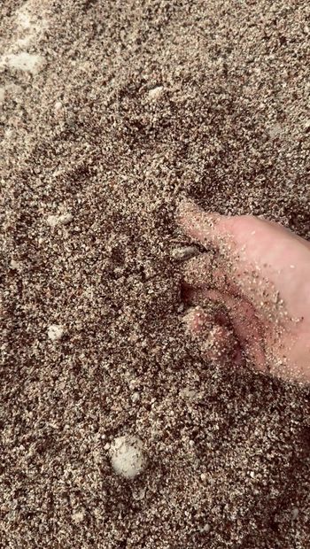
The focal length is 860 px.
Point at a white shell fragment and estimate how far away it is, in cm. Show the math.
Position in the image: (127, 456)
Opposite edges: (124, 436), (131, 477)
Span in the image = √((131 - 124)² + (477 - 436)²) = 42 px
Real span ≈ 2.3 cm
Distance from the camera = focal length × real span / span in the image = 860 × 2.3 / 42 = 47.1 cm
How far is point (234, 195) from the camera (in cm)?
51.0
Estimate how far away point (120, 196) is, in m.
0.51
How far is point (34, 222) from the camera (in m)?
0.51
